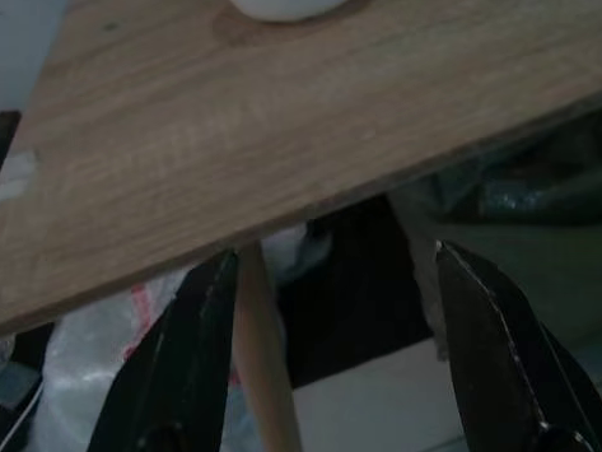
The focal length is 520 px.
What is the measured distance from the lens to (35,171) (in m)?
0.358

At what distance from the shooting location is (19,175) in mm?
359

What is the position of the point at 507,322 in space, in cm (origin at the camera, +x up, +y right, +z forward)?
(-1.5, 3.2, 8.2)

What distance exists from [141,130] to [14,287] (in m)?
0.138

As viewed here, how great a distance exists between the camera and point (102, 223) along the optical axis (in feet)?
0.952

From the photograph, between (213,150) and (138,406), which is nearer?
(138,406)

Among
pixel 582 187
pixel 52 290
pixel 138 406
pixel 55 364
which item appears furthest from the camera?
pixel 55 364

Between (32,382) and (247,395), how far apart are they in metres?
0.771

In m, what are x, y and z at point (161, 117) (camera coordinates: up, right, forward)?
(0.077, -0.099, 0.362)

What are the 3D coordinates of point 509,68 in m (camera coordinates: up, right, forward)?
(0.088, 0.116, 0.282)

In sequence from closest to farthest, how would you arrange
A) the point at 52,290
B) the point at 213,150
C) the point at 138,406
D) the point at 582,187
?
the point at 138,406 → the point at 52,290 → the point at 213,150 → the point at 582,187

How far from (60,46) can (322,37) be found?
32.3 cm

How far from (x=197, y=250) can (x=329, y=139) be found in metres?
0.095

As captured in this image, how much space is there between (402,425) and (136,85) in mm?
704

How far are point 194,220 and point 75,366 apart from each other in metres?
0.711

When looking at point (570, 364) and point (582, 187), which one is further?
point (582, 187)

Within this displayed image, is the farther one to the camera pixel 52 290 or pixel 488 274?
pixel 52 290

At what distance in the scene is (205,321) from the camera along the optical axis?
86 millimetres

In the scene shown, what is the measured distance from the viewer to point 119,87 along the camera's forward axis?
0.421 meters

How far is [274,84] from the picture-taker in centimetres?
34.9

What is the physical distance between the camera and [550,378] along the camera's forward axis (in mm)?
74

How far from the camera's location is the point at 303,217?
248 millimetres

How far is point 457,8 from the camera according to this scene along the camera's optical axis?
0.349m
